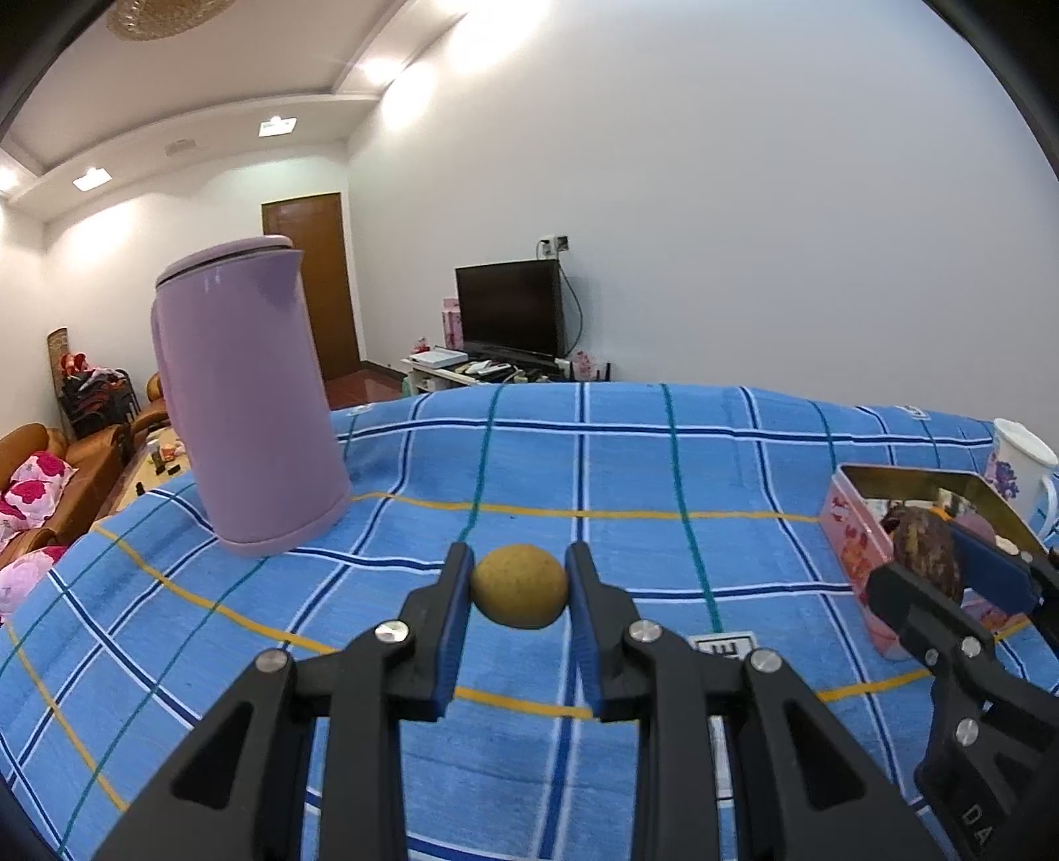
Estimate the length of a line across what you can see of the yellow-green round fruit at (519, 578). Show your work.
Actual span ≈ 2.3 cm
Endpoints: (519, 544), (519, 628)
Span in pixels = 628 − 544 = 84 px
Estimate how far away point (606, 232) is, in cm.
146.9
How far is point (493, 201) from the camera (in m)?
1.91
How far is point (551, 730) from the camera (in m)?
0.14
